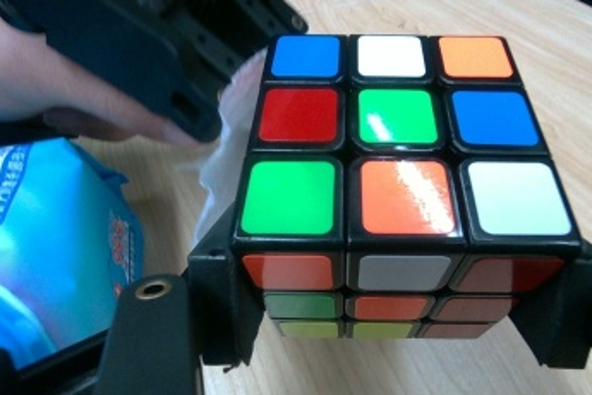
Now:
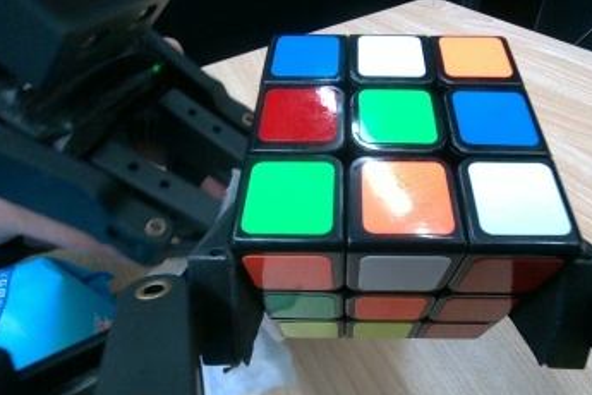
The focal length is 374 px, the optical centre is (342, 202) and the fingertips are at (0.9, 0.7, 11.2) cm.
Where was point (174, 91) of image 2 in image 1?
out of view
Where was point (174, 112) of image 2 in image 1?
out of view
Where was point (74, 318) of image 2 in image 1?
[91, 208]
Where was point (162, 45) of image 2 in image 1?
out of view
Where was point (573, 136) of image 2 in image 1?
out of view
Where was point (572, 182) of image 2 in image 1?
out of view
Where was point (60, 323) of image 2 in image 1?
[78, 209]
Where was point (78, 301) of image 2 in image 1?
[94, 194]
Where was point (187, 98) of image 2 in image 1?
out of view
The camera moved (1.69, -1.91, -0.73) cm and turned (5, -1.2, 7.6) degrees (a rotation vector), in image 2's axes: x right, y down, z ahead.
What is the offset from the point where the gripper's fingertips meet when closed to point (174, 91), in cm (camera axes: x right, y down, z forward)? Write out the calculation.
Same point in image 1: out of view, so can't triangulate
Estimated depth ~ 12.8 cm
Right of the camera = (x - centre x) * depth / focal length = (174 - 342) * 12.8 / 374 = -5.7 cm
Down from the camera = (y - centre y) * depth / focal length = (91 - 202) * 12.8 / 374 = -3.8 cm
Offset = (right, down, depth) - fingertips = (-5.7, -3.8, 12.8) - (0.9, 0.7, 11.2) = (-6.6, -4.5, 1.6) cm
If I closed now, would that point be between the fingertips? no
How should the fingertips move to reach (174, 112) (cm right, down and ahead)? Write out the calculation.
Same point in image 1: out of view, so can't triangulate
Estimated depth ~ 12.5 cm
Right of the camera = (x - centre x) * depth / focal length = (174 - 342) * 12.5 / 374 = -5.6 cm
Down from the camera = (y - centre y) * depth / focal length = (112 - 202) * 12.5 / 374 = -3.0 cm
Offset = (right, down, depth) - fingertips = (-5.6, -3.0, 12.5) - (0.9, 0.7, 11.2) = (-6.5, -3.7, 1.3) cm
If I closed now, would that point be between the fingertips? no
